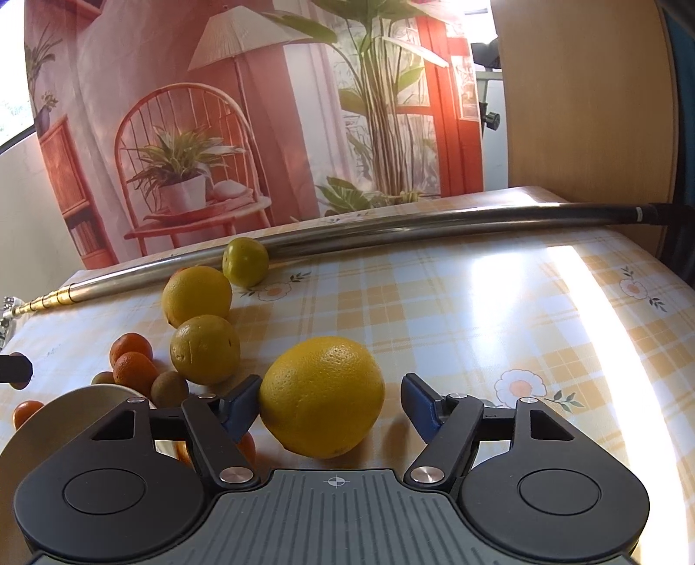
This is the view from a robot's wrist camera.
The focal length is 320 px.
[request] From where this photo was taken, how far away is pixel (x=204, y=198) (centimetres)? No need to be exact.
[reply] 73 cm
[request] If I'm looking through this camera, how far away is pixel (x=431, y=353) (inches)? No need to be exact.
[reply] 8 in
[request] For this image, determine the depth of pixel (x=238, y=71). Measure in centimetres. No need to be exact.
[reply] 55 cm
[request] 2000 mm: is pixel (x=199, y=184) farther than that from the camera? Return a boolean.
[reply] false
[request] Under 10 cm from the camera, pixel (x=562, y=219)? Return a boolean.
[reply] false
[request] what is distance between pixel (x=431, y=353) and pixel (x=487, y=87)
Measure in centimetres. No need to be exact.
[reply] 87 cm
